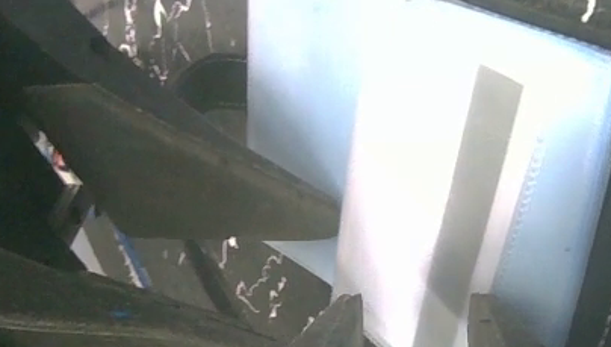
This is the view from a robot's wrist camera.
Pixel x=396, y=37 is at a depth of 16 cm.
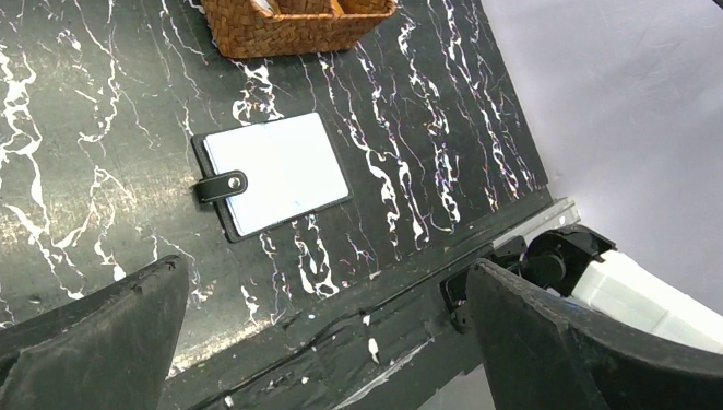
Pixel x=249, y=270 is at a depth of 43 cm.
